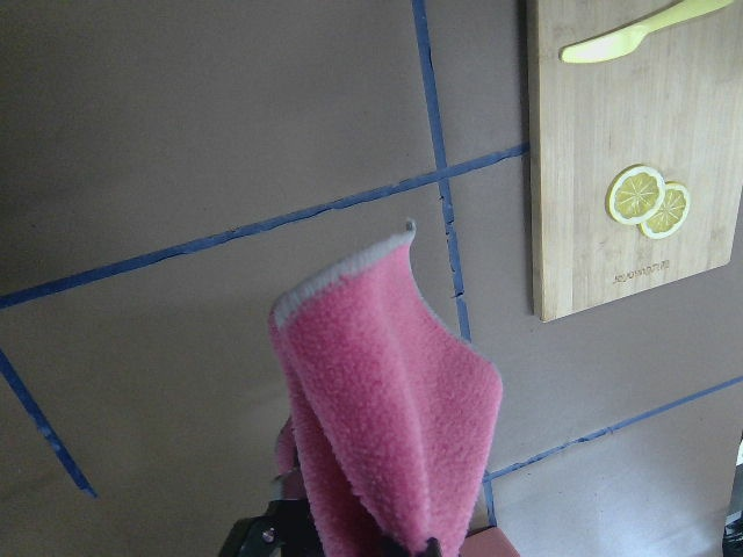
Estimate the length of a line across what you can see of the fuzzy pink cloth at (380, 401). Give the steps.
Physical size ~ 7.1 cm
Edges: (293, 422), (498, 375)
Size in the image = sqrt((498 - 293)**2 + (422 - 375)**2) = 210 px
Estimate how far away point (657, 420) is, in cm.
71.1
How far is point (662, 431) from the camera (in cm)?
72.4
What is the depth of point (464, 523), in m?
0.150
